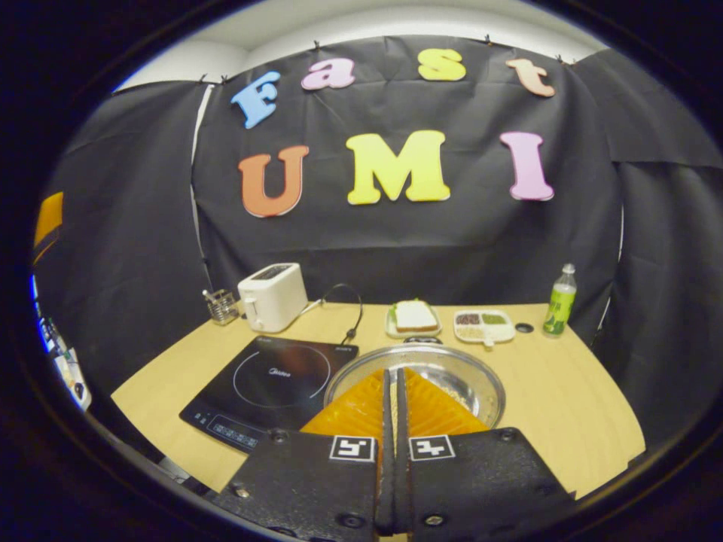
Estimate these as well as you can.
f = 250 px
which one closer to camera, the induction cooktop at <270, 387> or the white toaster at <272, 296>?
induction cooktop

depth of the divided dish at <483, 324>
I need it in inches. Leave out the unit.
22.9

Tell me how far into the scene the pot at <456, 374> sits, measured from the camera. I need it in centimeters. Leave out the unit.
37.4

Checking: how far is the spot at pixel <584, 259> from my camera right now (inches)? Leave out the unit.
24.7

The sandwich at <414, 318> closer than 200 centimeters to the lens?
yes

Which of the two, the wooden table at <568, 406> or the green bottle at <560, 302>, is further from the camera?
green bottle

